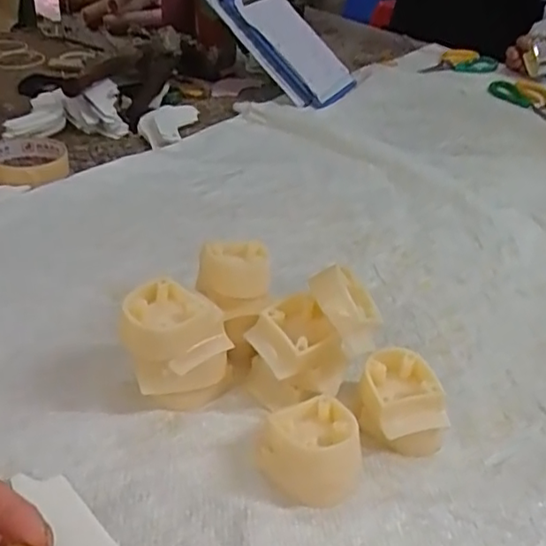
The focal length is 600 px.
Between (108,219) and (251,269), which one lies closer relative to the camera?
(251,269)

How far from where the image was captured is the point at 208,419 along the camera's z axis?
1.325 ft

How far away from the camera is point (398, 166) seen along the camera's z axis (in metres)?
0.748

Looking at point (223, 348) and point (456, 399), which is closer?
point (223, 348)

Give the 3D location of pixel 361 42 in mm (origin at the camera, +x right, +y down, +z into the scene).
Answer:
(200, -518, 1347)

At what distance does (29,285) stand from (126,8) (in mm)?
684

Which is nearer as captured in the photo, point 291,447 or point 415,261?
point 291,447

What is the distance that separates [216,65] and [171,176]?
38.2 centimetres

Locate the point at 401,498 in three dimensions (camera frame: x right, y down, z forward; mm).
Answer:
(78, 137, 370)

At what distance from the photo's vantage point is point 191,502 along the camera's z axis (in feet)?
1.162

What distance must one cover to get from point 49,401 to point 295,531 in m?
0.183

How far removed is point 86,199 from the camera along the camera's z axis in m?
0.614

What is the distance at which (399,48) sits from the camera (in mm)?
1274

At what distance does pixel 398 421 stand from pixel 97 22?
0.966m

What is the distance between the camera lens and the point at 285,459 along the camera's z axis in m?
0.356

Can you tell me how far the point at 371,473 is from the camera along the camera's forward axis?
0.382 meters

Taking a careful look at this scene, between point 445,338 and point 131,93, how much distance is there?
57.8 cm

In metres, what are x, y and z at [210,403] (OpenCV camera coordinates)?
(-0.043, 0.089, 0.417)

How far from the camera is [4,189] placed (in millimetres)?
610

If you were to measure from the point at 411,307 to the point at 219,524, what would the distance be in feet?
0.869

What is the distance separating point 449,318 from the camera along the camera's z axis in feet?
1.717

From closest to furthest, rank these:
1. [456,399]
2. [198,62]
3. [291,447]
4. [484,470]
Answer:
[291,447] → [484,470] → [456,399] → [198,62]

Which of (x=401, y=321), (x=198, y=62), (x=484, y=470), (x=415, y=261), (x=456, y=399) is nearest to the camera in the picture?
(x=484, y=470)
